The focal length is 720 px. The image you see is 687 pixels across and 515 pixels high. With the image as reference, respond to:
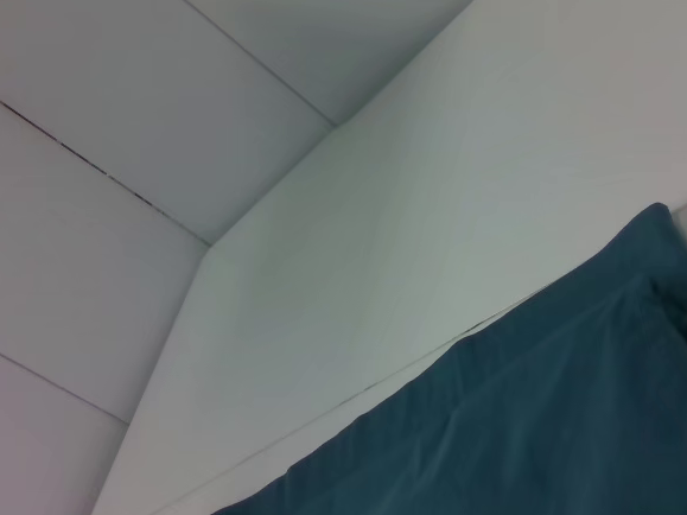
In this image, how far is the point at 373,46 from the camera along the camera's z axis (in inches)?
39.87

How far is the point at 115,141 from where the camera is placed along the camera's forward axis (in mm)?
1209

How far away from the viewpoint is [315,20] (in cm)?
100.2

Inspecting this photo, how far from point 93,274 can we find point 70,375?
179 mm

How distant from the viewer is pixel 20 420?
38.84 inches

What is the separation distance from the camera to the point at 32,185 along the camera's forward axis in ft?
3.842

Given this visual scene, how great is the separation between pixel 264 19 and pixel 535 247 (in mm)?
658

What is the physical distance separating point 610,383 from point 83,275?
3.173 ft

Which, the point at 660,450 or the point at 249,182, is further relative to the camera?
the point at 249,182

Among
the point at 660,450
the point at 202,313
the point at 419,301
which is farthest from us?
the point at 202,313

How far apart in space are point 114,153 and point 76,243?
17.0 cm

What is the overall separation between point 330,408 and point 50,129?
854 millimetres

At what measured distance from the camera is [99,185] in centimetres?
125.4

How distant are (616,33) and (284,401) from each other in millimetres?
430

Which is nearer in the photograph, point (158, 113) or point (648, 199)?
point (648, 199)

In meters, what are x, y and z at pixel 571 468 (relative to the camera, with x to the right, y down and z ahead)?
(0.108, 0.100, 0.344)

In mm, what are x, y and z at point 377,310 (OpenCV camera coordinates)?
(30, 47, 634)

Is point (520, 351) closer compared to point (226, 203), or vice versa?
point (520, 351)

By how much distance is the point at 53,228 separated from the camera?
1.160 metres

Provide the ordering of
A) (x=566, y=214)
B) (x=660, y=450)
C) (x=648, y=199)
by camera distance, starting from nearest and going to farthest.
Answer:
1. (x=660, y=450)
2. (x=648, y=199)
3. (x=566, y=214)

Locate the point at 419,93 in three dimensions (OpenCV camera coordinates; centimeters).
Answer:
(9.4, -20.4, 89.5)

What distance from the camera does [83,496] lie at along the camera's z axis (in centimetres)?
99.1

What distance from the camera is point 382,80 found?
104.3 centimetres
